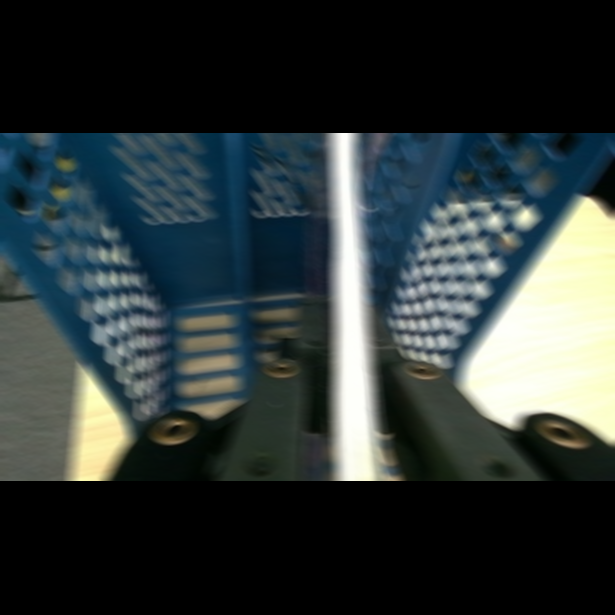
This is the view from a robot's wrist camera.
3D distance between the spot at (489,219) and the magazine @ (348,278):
0.519 metres
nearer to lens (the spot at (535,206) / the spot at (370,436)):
The spot at (370,436)
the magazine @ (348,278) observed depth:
0.078 metres
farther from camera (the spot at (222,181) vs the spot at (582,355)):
The spot at (582,355)
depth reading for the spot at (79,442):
0.286 metres
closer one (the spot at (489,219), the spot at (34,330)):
The spot at (489,219)
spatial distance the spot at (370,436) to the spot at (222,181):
0.208 metres
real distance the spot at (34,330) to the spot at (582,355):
1.266 metres
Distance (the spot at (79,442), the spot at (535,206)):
0.400 metres
